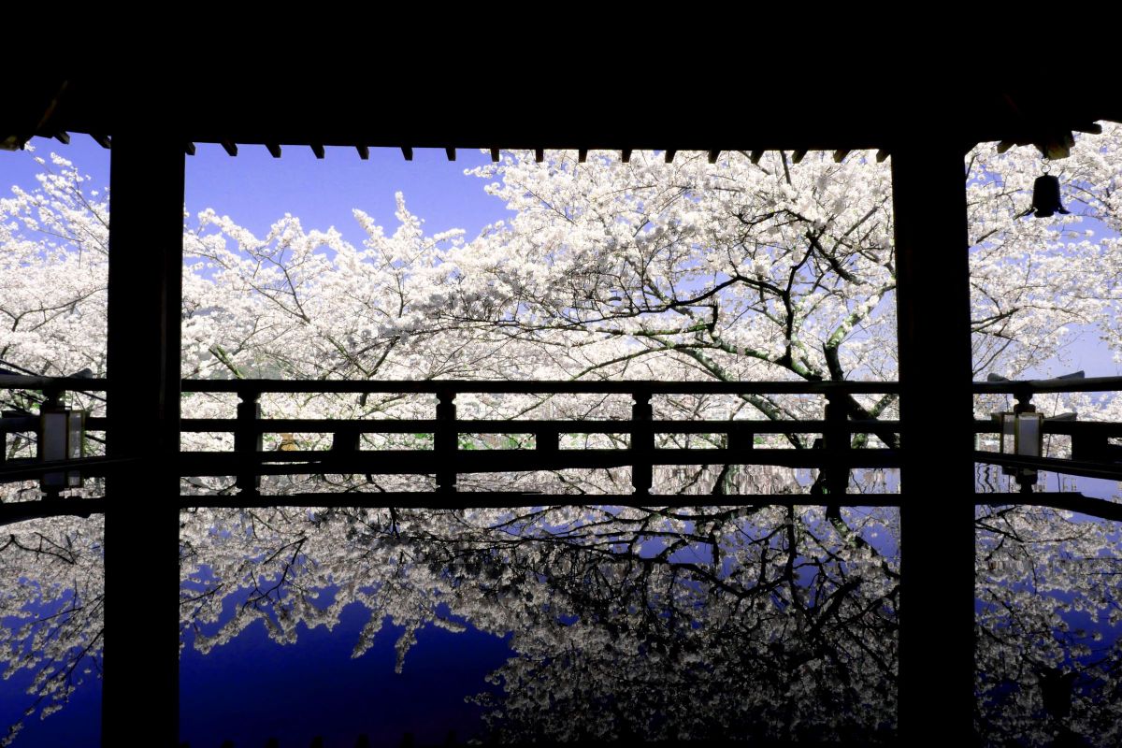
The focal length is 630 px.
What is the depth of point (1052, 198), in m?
2.941
